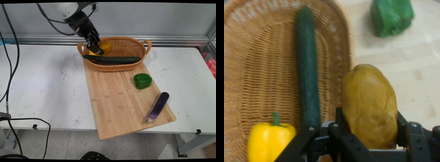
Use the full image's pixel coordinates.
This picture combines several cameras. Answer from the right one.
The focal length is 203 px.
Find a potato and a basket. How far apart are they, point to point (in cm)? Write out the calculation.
Potato: pixel (369, 104), depth ≈ 14.8 cm
Basket: pixel (261, 67), depth ≈ 39.8 cm
Difference in the image plane ≈ 16.9 cm
Depth difference = 39.8 - 14.8 = 25.0 cm
Straight-line distance = √(difference in the image plane² + depth difference²) = √(16.9² + 25.0²) = 30.2 cm
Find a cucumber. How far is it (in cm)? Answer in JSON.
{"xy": [306, 67], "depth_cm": 34.8}
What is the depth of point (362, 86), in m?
0.153
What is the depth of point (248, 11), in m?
0.393
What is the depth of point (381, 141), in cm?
14.0
